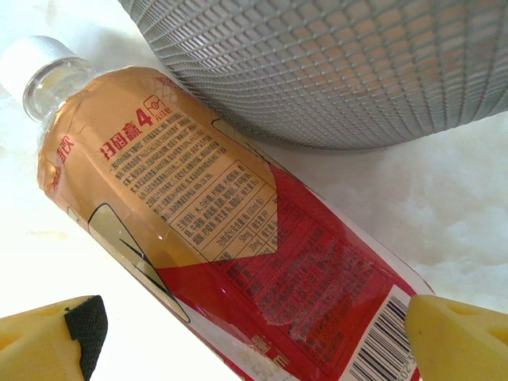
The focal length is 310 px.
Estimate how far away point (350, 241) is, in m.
0.097
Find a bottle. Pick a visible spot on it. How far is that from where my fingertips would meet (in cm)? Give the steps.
Where the fingertips would meet: at (256, 311), depth ~ 9.3 cm
Bottle: at (290, 293), depth ~ 9.2 cm
Ahead = object depth - fingertip depth = 9.2 - 9.3 = -0.1 cm
Right of the fingertips ~ 1.0 cm
Down from the fingertips ~ -0.6 cm
Straight-line distance = sqrt(ahead**2 + right**2 + down**2) = sqrt((-0.1)**2 + 1.0**2 + (-0.6)**2) = 1.2 cm
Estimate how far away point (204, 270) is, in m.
0.092
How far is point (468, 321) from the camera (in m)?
0.072
